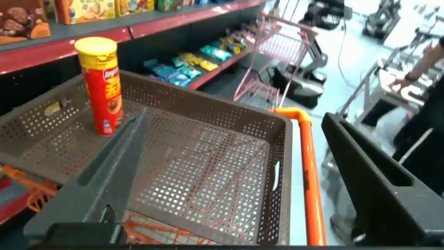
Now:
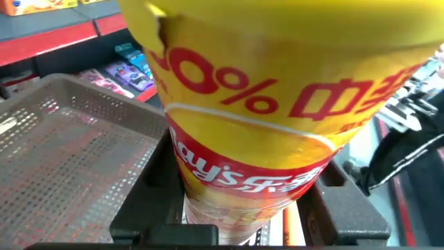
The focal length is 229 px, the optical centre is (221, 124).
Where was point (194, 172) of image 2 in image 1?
out of view
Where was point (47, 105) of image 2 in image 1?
hidden
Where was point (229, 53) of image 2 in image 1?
out of view
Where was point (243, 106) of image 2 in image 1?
out of view
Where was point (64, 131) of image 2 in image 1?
hidden
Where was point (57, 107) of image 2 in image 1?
hidden
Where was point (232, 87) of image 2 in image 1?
out of view
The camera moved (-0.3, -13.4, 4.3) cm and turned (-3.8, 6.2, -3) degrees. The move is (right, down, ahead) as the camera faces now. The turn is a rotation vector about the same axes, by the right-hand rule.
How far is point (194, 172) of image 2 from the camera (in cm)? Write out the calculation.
In image 1: out of view, so can't triangulate
Depth: about 7.4 cm
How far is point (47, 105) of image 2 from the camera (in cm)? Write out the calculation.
In image 1: hidden, so can't triangulate
Depth: about 50.5 cm
